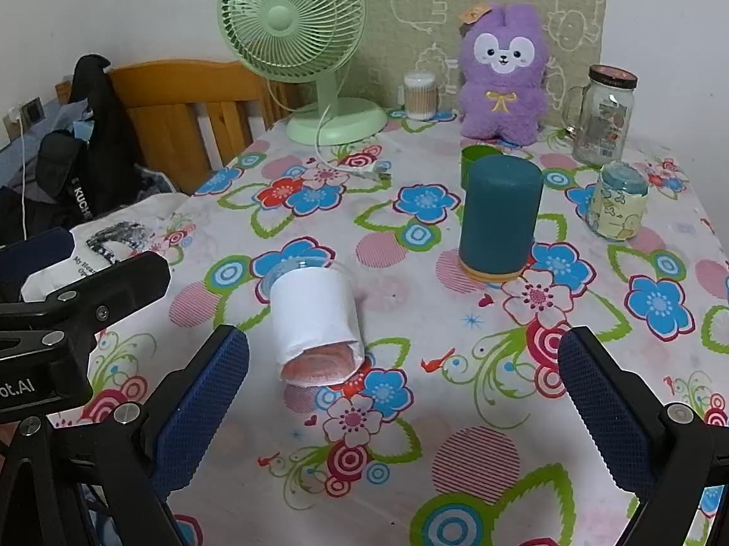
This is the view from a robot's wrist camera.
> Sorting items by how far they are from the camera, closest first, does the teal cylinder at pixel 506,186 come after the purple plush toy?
No.
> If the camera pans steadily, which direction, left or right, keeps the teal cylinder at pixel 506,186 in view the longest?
Right.
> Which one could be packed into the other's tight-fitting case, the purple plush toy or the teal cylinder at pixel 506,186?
The teal cylinder.
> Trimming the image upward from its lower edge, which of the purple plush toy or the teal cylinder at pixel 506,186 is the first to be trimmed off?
The teal cylinder.
